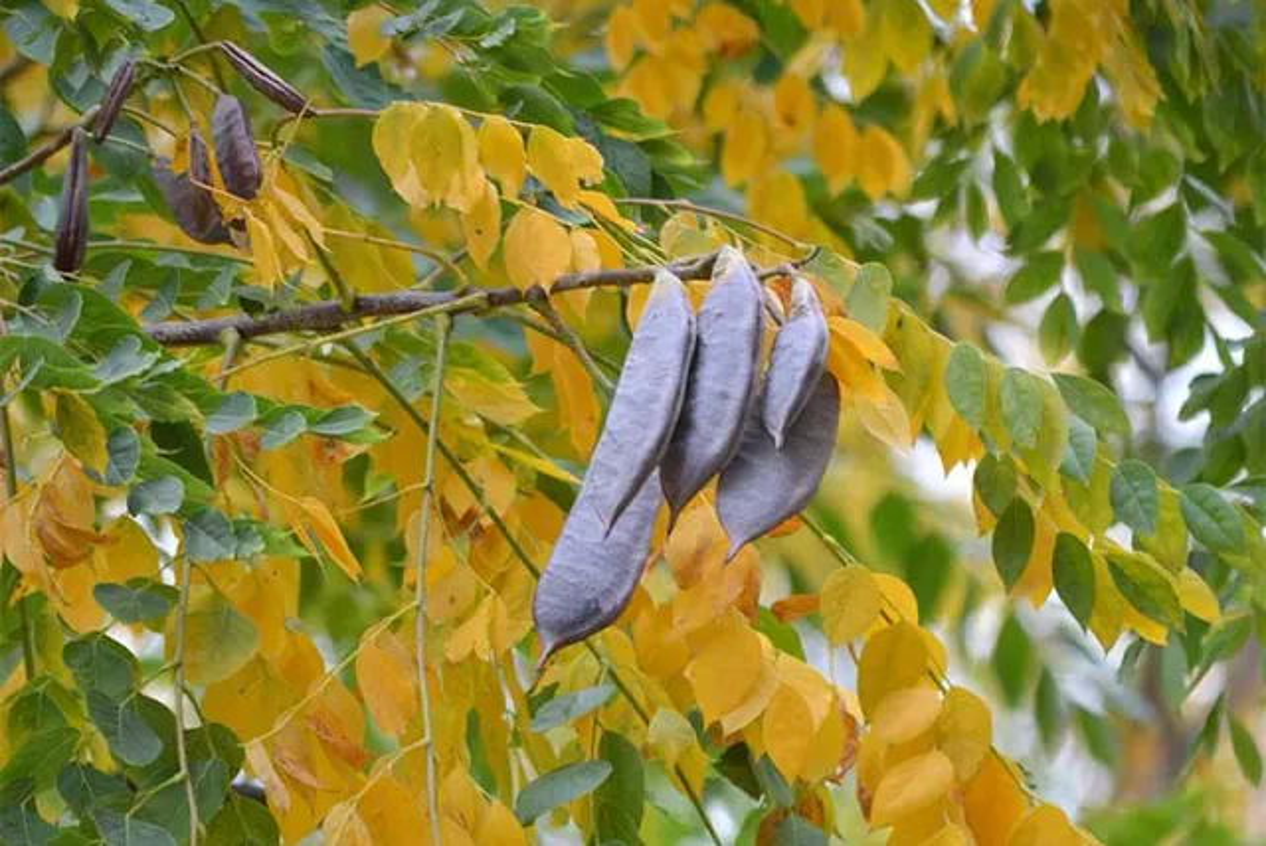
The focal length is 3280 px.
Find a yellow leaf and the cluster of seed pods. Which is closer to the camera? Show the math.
Yellow leaf: pixel (386, 682), depth ≈ 157.8 cm
Cluster of seed pods: pixel (693, 441), depth ≈ 137.8 cm
Depths: 137.8 < 157.8
Closer to the camera: cluster of seed pods
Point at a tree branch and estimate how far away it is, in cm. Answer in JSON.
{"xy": [414, 301], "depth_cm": 174.2}
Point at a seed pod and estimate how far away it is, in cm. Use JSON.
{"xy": [717, 380], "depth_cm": 138.4}
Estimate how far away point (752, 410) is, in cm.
141.6
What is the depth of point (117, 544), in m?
1.658
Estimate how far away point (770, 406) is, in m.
1.399
